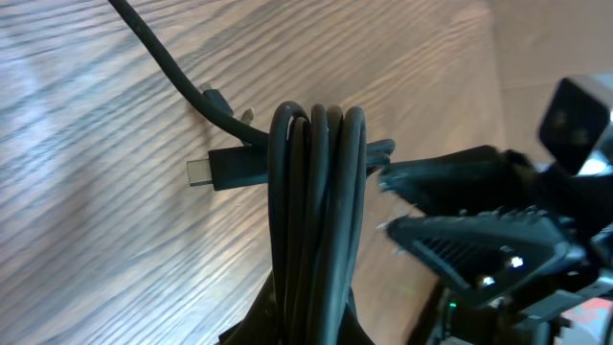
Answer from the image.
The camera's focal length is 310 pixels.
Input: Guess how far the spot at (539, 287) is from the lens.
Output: 6.6in.
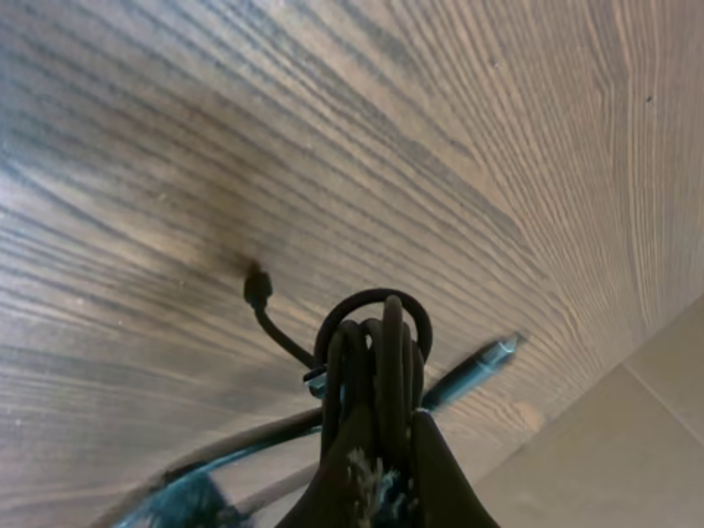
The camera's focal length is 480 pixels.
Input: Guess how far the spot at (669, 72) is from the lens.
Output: 11.0in.
